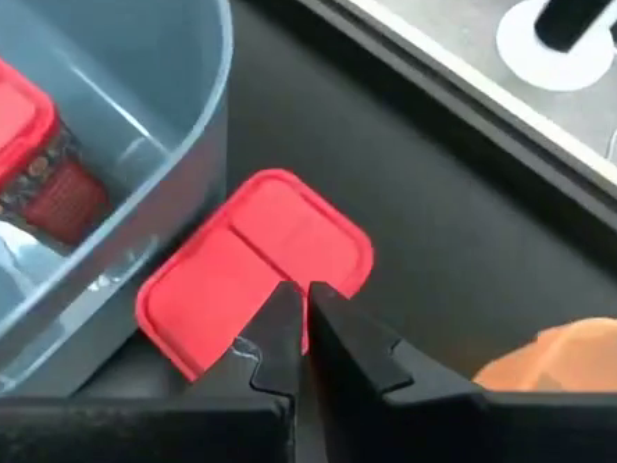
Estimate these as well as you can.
depth of the pink box seen at (249, 264)
1. 53 centimeters 2. 13 centimeters 3. 27 centimeters
Answer: 2
Camera distance of pixel (434, 91)?
1. 42 centimeters 2. 23 centimeters 3. 12 centimeters
Answer: 2
Please compare pixel (391, 296) and pixel (507, 381) and say which is nearer to the camera.
1. pixel (391, 296) 2. pixel (507, 381)
Answer: 2
